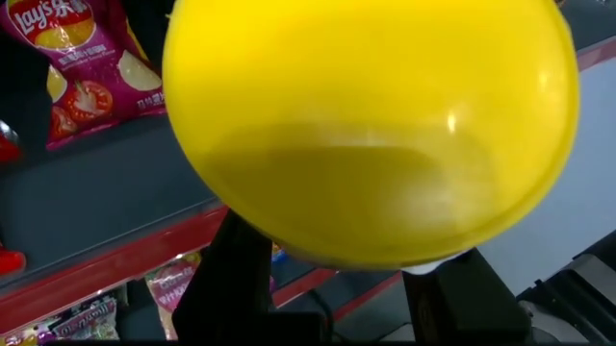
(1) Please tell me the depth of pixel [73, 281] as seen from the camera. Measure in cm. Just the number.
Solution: 28.9
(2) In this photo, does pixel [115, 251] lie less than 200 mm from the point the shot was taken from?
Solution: no
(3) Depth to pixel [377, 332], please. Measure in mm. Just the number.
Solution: 1072
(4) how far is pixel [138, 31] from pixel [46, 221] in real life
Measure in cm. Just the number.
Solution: 27.6
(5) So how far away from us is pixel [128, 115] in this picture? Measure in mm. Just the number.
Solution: 388
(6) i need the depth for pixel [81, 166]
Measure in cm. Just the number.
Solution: 35.4
